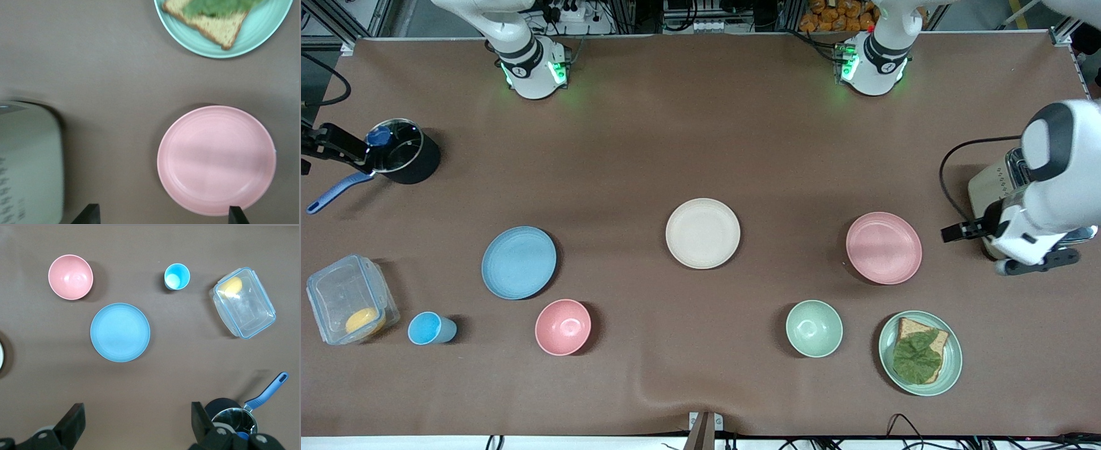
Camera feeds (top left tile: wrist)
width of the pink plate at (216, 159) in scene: 204mm
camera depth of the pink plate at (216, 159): 394mm
